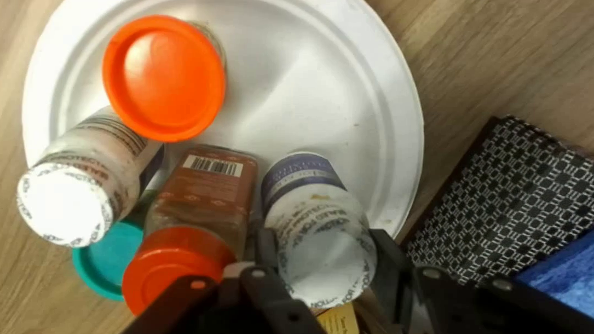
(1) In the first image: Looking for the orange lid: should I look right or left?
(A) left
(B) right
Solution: (A) left
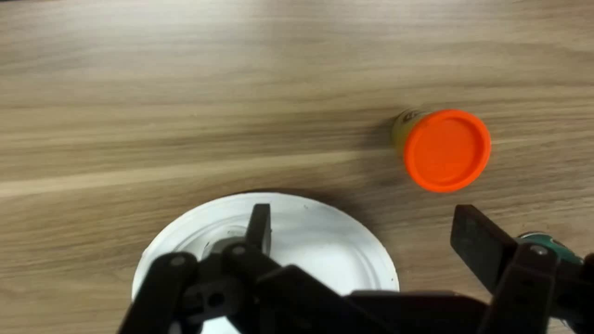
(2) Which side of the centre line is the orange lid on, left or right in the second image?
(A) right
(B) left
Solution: (A) right
